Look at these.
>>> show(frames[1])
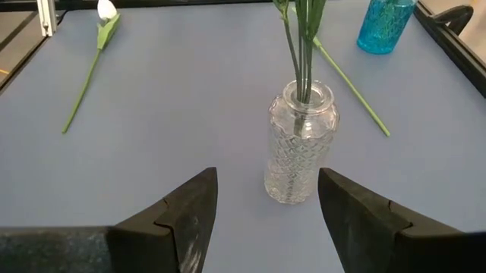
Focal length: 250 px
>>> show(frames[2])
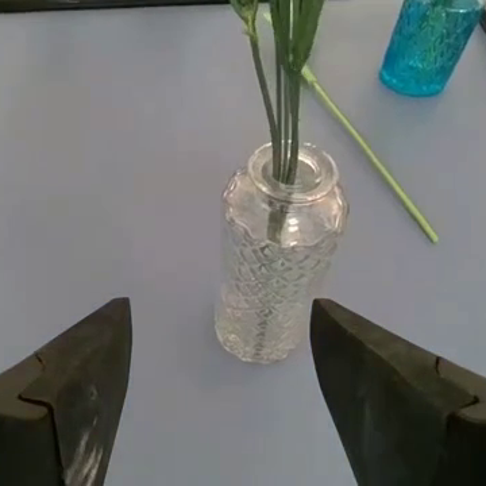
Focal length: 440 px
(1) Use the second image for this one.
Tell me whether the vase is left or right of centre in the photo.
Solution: Right.
